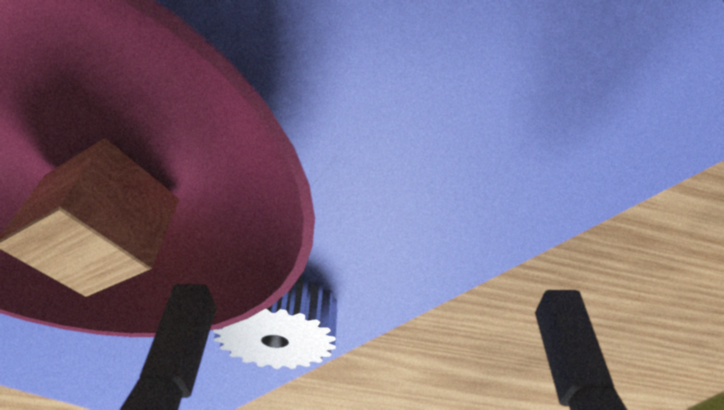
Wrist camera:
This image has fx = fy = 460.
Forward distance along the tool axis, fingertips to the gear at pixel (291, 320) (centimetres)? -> 1.9
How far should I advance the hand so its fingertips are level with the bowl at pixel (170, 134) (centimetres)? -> 3.3
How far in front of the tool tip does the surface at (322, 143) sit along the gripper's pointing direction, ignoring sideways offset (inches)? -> 1.5
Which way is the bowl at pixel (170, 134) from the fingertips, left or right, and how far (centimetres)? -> 6.2 left
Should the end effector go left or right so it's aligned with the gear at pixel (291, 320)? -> left
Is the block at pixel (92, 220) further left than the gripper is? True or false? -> true
